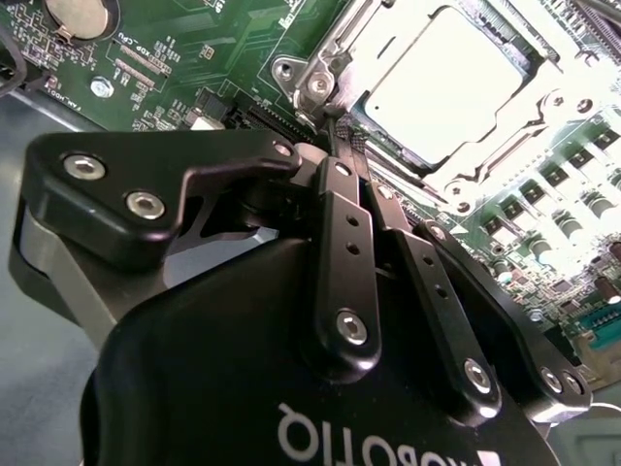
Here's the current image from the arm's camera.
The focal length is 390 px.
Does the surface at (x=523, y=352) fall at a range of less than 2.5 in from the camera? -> no
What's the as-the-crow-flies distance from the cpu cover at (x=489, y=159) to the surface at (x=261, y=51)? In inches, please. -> 4 in
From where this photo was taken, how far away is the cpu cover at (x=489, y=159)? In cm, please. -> 15 cm
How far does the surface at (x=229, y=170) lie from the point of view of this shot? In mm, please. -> 98 mm
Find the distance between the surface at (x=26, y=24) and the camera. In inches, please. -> 5 in
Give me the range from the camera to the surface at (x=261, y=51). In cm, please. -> 13 cm
